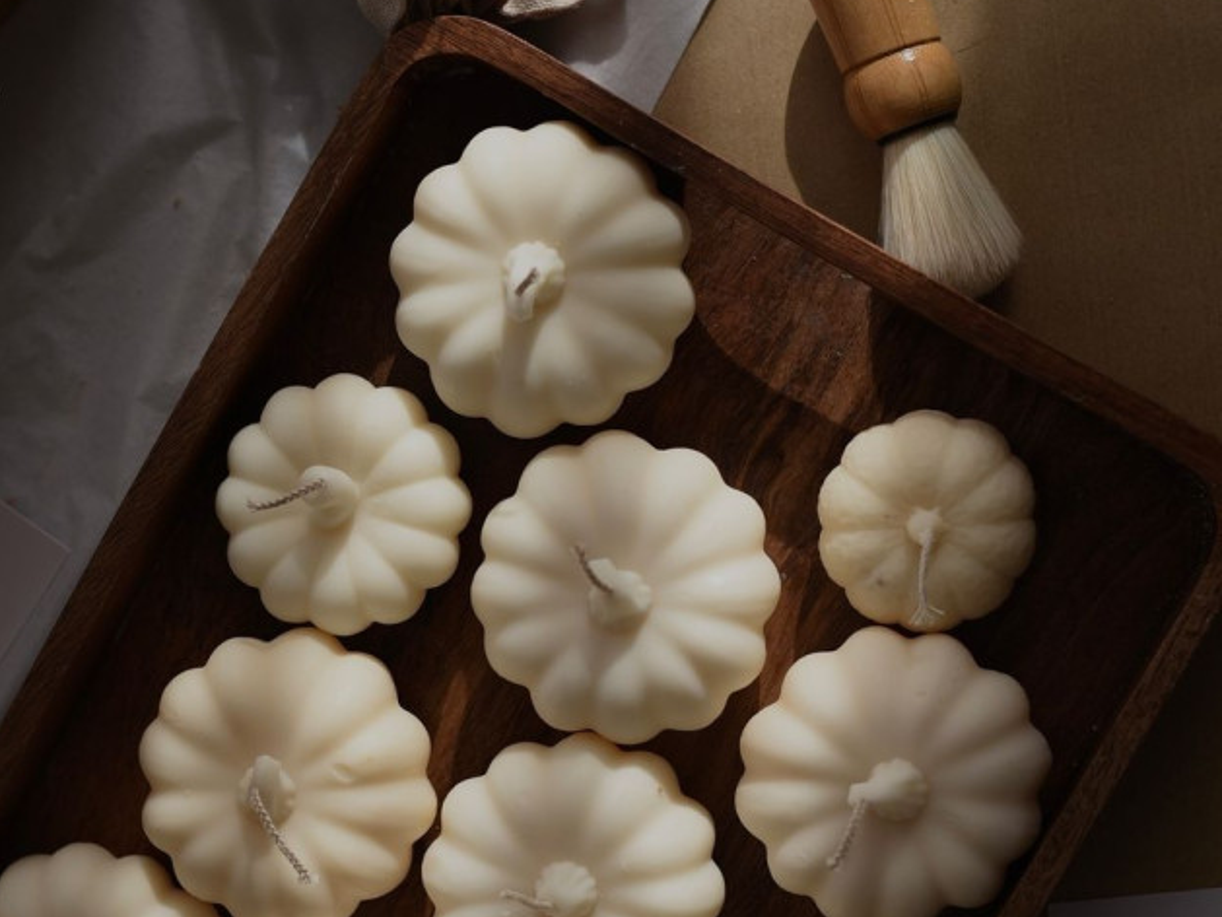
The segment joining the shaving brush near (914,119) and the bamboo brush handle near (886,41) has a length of 0.9 inches.
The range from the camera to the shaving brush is 27.7 inches.
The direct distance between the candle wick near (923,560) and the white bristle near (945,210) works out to 4.2 inches.
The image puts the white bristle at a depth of 27.4 inches.
